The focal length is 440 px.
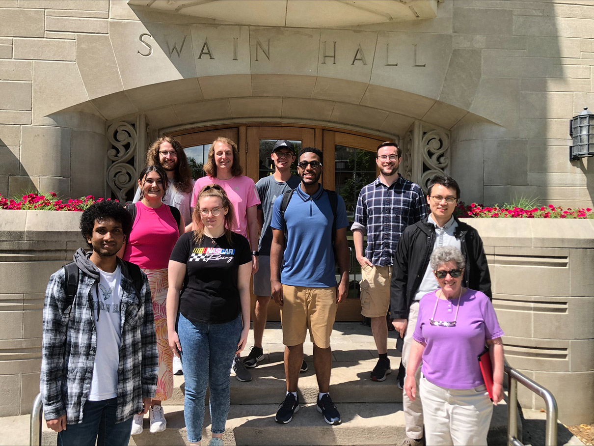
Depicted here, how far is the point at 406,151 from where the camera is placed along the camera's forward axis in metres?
5.87

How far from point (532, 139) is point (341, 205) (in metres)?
3.16

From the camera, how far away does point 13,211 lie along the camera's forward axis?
12.9 feet

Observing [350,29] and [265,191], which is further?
[350,29]

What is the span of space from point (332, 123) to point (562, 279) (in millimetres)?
3261

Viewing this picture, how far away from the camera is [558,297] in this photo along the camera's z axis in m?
4.08

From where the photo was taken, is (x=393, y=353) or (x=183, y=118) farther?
(x=183, y=118)

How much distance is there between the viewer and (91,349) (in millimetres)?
2111

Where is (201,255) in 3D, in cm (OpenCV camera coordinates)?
(-59, 20, 272)

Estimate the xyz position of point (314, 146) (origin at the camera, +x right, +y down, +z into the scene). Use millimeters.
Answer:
(241, -1027, 5938)

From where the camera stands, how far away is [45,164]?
189 inches

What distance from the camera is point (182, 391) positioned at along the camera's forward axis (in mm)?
3611

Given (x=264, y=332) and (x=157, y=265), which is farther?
(x=264, y=332)

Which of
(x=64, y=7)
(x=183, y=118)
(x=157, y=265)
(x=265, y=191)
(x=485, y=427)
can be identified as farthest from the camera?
(x=183, y=118)

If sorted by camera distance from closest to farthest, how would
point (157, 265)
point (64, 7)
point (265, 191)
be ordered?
1. point (157, 265)
2. point (265, 191)
3. point (64, 7)

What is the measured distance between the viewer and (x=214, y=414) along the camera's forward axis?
2809mm

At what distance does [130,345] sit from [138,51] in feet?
12.5

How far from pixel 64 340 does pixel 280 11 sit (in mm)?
4028

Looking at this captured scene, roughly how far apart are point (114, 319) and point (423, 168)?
440cm

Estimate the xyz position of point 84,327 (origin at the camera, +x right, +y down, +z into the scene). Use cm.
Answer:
(-101, 50, 211)

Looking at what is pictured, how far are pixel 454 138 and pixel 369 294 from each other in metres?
2.96

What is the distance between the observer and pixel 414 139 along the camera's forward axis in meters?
5.64

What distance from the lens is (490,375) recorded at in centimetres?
245
